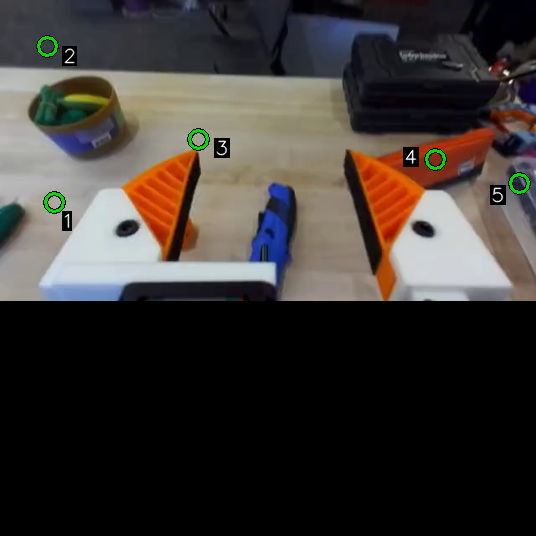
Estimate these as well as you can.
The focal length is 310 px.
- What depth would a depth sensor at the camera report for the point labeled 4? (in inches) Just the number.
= 17.6
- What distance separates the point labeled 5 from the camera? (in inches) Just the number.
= 17.5
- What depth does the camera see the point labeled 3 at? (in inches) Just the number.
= 23.4
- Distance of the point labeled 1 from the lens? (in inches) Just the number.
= 19.9
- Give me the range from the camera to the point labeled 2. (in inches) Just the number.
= 99.3
